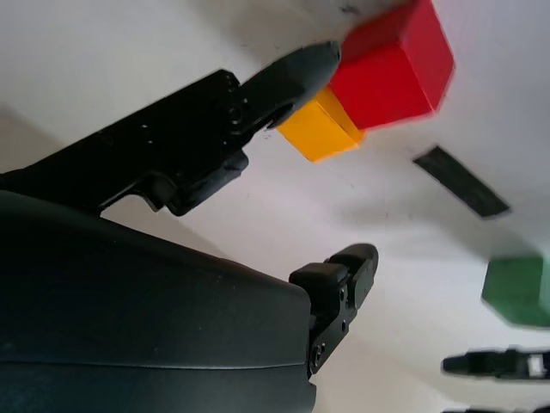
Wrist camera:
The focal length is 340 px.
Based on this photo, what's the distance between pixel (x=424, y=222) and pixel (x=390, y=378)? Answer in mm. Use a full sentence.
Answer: Measured in 3D, the distance from pixel (x=424, y=222) to pixel (x=390, y=378) is 711 mm.
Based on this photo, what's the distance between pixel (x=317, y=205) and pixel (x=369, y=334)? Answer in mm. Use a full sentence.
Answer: Measured in 3D, the distance from pixel (x=317, y=205) to pixel (x=369, y=334) is 433 mm.
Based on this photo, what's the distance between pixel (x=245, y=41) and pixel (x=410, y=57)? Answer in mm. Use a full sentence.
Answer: Measured in 3D, the distance from pixel (x=245, y=41) to pixel (x=410, y=57) is 142 mm.
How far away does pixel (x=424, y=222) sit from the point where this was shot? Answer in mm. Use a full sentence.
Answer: Pixel (x=424, y=222) is at a depth of 331 mm.
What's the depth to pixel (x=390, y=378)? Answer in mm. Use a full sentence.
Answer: The depth of pixel (x=390, y=378) is 878 mm.
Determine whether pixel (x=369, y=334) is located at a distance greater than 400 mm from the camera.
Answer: Yes.
